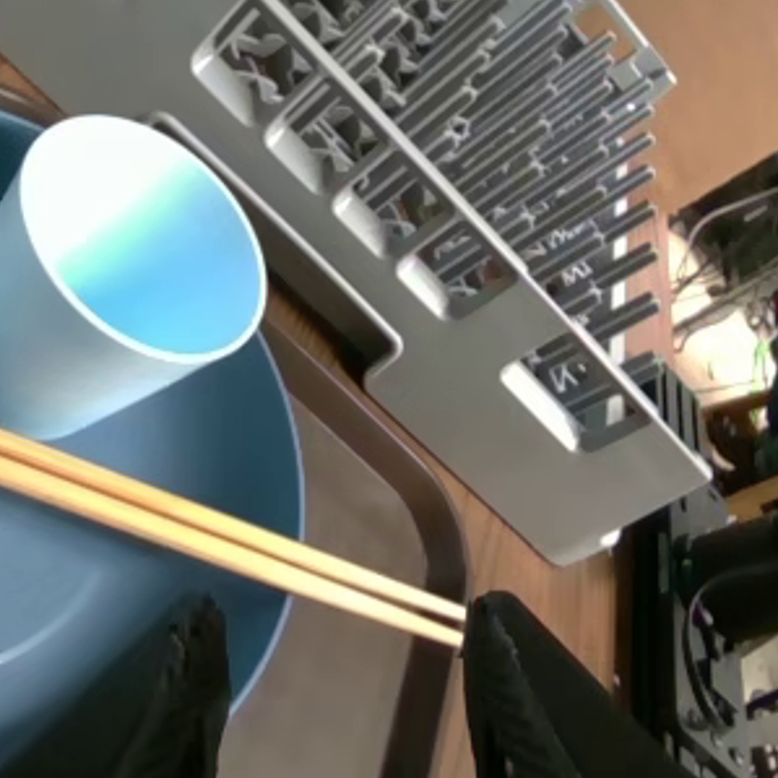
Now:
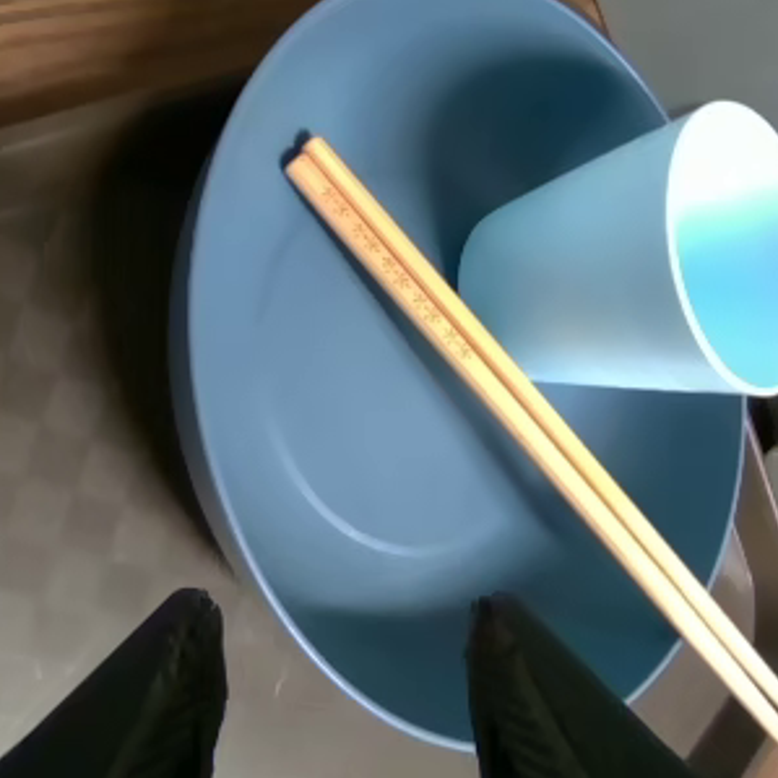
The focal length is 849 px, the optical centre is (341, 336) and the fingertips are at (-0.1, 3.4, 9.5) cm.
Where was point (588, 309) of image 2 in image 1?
[40, 358]
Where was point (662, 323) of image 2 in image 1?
[90, 343]
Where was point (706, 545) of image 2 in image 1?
[290, 500]
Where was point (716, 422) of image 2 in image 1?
[251, 387]
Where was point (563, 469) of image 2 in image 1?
[107, 506]
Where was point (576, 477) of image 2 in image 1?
[123, 506]
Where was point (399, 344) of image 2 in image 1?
out of view
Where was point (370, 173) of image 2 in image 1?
out of view
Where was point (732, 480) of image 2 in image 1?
[288, 431]
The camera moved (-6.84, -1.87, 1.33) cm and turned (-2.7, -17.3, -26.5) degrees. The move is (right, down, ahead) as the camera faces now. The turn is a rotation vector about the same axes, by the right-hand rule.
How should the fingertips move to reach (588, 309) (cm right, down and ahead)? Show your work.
Match in image 1: (40, 358)
Lens distortion: small
Without the rotation = (40, 358) rotated by (2.7, 17.3, 26.5) degrees = (328, 246)
Shift in x = 328 − 588 = -260 px
Pixels from centre = 328 − 341 = -13 px
Depth = (focal length × move right − pixels from centre × move ahead) ÷ shift = (849 × (-6.84) − (-13) × 1.33) ÷ (-260) = (-5807.16 − (-17.29)) ÷ (-260) = -5789.87 ÷ (-260) = 22.3 cm
Right of the camera = (x − centre x) × depth ÷ focal length = (588 − 341) × 22.3 ÷ 849 = 6.5 cm
Down from the camera = (y − centre y) × depth ÷ focal length = (309 − 336) × 22.3 ÷ 849 = -0.7 cm
Offset = (right, down, depth) − fingertips = (6.5, -0.7, 22.3) − (-0.1, 3.4, 9.5) = (6.6, -4.1, 12.8) cm
If I closed now, would that point be between the fingertips? no
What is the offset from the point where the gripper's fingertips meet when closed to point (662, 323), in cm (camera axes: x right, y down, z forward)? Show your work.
Match in image 1: (90, 343)
Lens distortion: small
Without the rotation = (90, 343) rotated by (2.7, 17.3, 26.5) degrees = (375, 253)
Shift in x = 375 − 662 = -287 px
Pixels from centre = 375 − 341 = 34 px
Depth = (focal length × move right − pixels from centre × move ahead) ÷ shift = (849 × (-6.84) − 34 × 1.33) ÷ (-287) = (-5807.16 − 45.22) ÷ (-287) = -5852.38 ÷ (-287) = 20.4 cm
Right of the camera = (x − centre x) × depth ÷ focal length = (662 − 341) × 20.4 ÷ 849 = 7.7 cm
Down from the camera = (y − centre y) × depth ÷ focal length = (323 − 336) × 20.4 ÷ 849 = -0.3 cm
Offset = (right, down, depth) − fingertips = (7.7, -0.3, 20.4) − (-0.1, 3.4, 9.5) = (7.8, -3.7, 10.9) cm
If I closed now, would that point be between the fingertips? no
